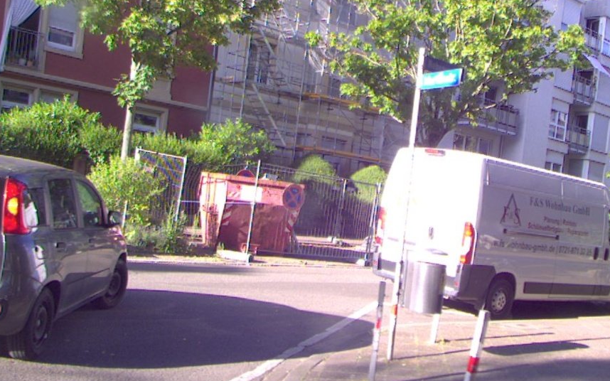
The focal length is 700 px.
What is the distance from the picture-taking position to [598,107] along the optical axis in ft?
131

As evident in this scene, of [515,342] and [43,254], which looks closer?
[43,254]

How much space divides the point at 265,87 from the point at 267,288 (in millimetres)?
18275

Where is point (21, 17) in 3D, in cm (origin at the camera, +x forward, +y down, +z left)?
(2276, -505, 854)

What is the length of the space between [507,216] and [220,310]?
4546mm

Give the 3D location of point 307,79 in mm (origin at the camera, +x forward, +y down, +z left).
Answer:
(29357, -4381, -174)

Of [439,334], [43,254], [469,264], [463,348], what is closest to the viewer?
[43,254]

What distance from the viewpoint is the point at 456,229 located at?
407 inches

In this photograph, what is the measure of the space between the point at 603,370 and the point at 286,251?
1008 centimetres

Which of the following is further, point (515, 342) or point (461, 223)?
point (461, 223)

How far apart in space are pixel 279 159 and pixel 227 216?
13280mm

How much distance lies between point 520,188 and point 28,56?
21919 millimetres

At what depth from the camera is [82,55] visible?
941 inches

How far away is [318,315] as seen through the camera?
380 inches

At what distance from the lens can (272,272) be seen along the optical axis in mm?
14175

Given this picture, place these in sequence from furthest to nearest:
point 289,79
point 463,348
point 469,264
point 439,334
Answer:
point 289,79, point 469,264, point 439,334, point 463,348

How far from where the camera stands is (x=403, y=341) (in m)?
8.10

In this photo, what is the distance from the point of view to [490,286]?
411 inches

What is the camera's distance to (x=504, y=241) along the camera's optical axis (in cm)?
1048

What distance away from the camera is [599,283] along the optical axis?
40.4ft

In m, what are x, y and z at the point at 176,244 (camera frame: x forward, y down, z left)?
(14.91, 1.08, 2.61)

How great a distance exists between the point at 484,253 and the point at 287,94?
17.9 meters

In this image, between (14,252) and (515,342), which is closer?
(14,252)
